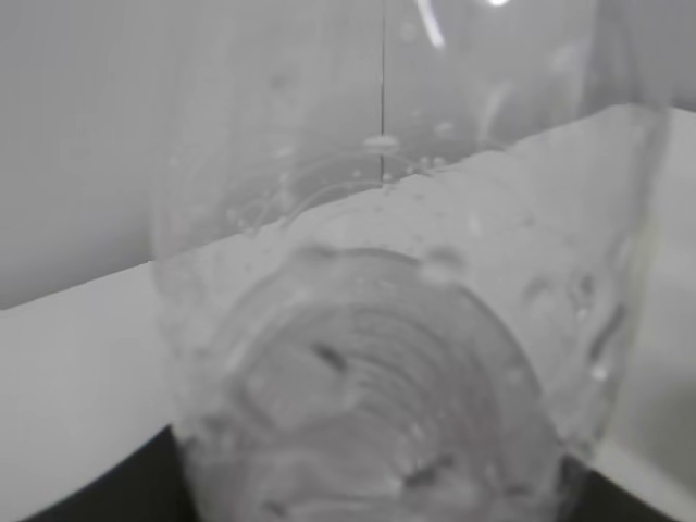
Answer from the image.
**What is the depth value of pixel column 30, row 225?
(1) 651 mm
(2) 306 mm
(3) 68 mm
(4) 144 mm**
2

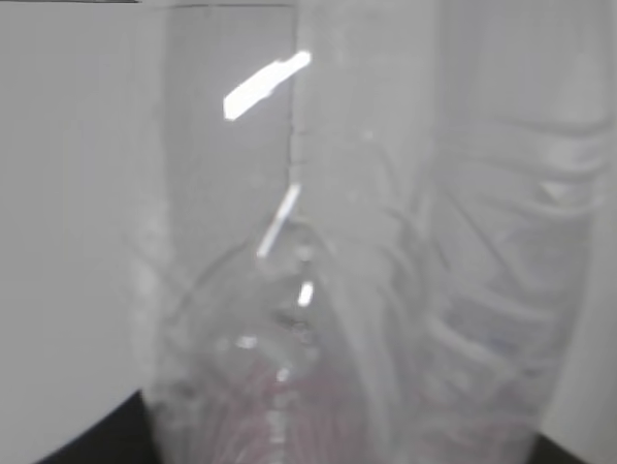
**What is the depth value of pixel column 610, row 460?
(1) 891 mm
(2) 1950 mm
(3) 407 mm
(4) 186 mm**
4

